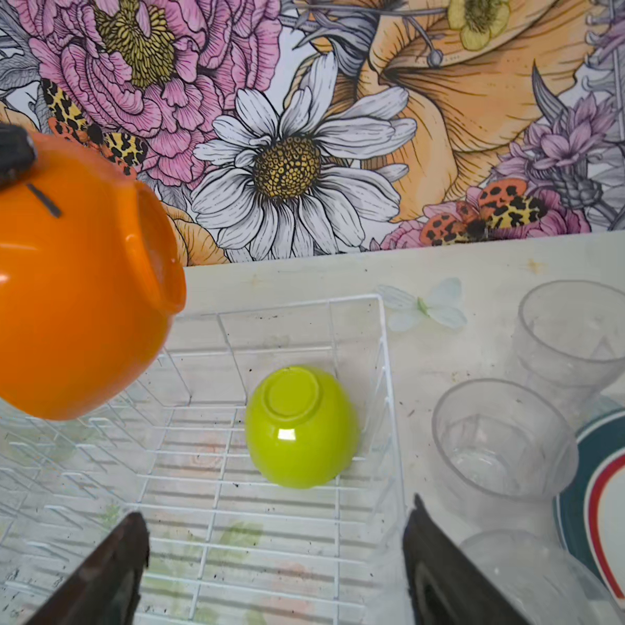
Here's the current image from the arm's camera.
hand-frame displacement to the dish rack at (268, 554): 0.1 in left, 8.4 in down and 5.1 in forward
the lime-green bowl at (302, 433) left or right of hand: right
the lime-green bowl along-axis distance ahead of gripper: 6.3 in
